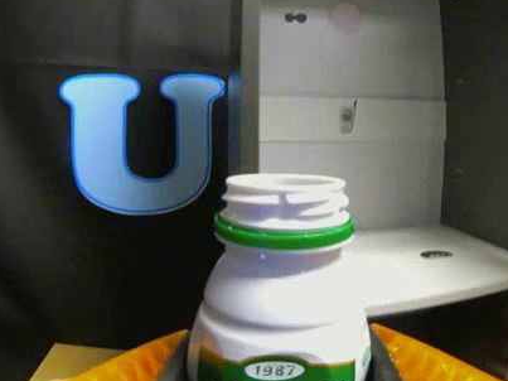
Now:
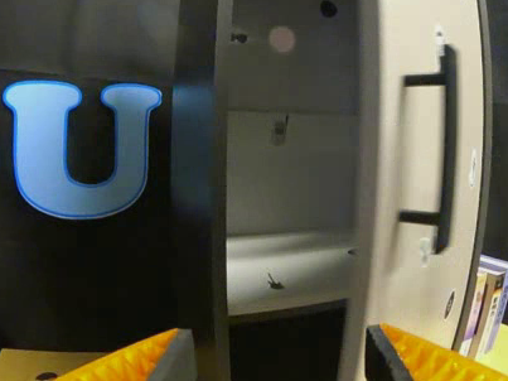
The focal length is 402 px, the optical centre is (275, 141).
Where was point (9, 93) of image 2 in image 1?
[66, 89]
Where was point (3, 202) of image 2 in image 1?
[62, 198]
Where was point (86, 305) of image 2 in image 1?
[145, 303]
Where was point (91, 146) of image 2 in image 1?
[151, 139]
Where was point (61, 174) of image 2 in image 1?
[120, 169]
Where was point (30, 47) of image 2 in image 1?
[86, 42]
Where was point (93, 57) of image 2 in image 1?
[151, 49]
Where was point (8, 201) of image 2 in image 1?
[67, 196]
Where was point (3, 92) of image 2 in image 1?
[59, 88]
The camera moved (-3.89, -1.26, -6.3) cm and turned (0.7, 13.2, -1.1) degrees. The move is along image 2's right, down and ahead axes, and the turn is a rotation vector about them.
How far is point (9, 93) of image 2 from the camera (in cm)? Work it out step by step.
In image 1: (66, 89)
Lens distortion: too large to triangulate
Depth by eye: about 66.5 cm
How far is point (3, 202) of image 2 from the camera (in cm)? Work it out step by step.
In image 1: (62, 198)
Lens distortion: too large to triangulate
Depth by eye: about 66.1 cm
